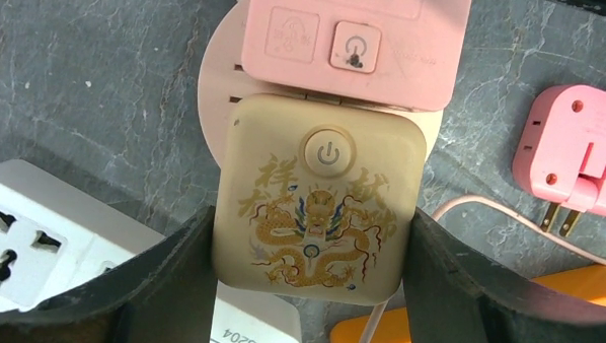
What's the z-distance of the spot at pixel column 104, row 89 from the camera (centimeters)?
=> 19.8cm.
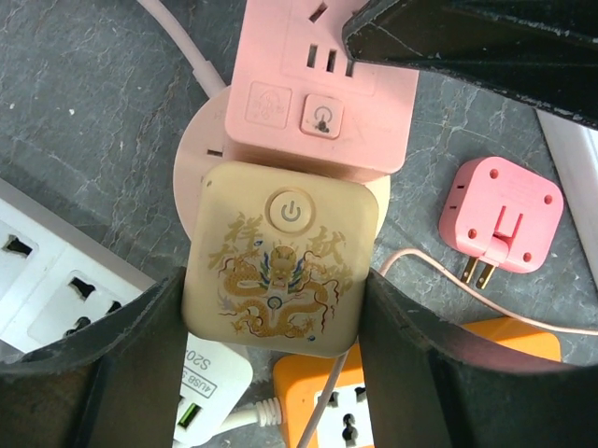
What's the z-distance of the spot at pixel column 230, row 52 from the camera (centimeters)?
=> 20.6cm.
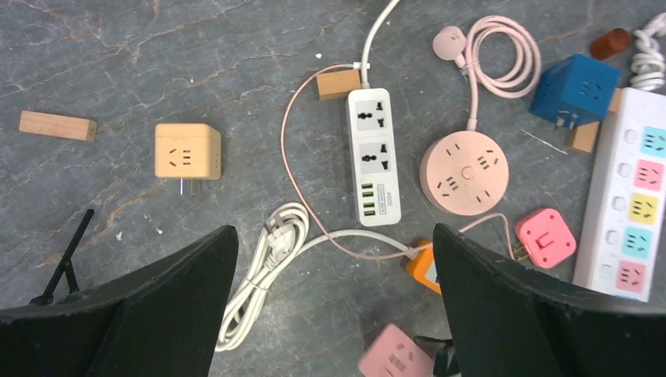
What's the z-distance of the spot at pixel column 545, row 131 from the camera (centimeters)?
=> 43.6cm.
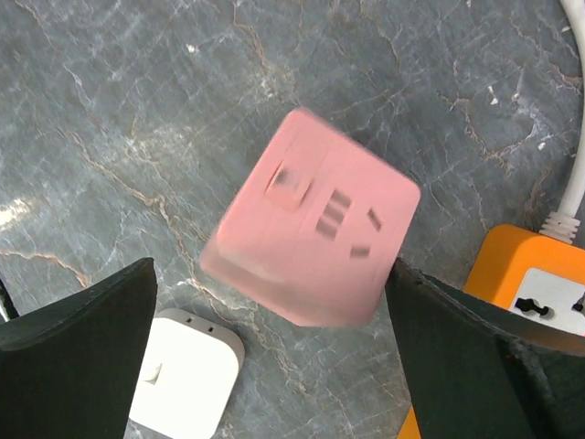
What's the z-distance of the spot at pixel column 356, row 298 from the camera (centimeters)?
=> 13.1cm.
